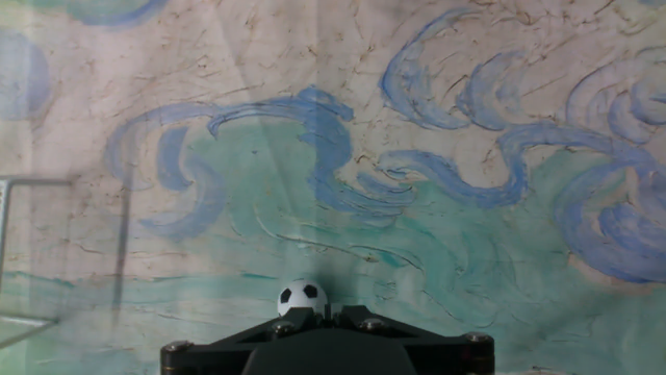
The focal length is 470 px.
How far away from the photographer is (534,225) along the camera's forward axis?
13.36 inches

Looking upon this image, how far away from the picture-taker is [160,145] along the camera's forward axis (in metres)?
0.364

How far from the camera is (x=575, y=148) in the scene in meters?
0.339

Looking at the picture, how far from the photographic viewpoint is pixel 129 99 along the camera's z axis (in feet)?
1.200

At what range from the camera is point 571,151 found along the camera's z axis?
0.339m

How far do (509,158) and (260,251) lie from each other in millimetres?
196

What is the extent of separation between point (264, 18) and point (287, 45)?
0.028 meters

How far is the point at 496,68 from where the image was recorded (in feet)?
1.131

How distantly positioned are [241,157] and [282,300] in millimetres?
111

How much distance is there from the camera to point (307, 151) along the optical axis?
355 mm

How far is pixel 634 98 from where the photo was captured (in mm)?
335

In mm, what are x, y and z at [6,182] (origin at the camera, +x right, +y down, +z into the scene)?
(-260, 0, 373)

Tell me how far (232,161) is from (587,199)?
26.1 cm

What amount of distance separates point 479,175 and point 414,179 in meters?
0.047

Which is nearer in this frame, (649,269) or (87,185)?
(649,269)

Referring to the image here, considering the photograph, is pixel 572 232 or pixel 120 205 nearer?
pixel 572 232

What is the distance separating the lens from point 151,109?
365 mm

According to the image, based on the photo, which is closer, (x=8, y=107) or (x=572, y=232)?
(x=572, y=232)

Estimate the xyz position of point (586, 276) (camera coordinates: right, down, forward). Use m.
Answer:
(0.177, 0.066, 0.335)

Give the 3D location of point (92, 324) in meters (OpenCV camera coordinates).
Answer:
(-0.188, 0.109, 0.364)

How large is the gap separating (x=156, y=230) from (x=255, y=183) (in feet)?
0.278
